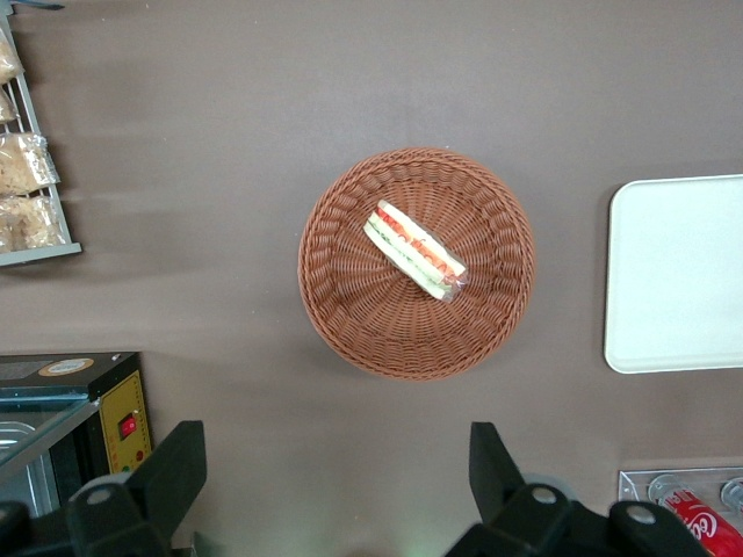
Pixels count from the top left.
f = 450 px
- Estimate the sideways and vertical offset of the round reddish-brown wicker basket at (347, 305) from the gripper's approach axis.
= 0.9 in left, then 2.0 in down.
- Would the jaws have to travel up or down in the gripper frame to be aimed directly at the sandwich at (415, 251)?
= Up.
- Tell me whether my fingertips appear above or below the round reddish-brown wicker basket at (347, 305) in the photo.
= Below.
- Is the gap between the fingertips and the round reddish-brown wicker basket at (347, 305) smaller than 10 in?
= No.
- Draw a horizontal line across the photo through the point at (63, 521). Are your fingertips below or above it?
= Above.
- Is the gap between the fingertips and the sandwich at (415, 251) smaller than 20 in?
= Yes.
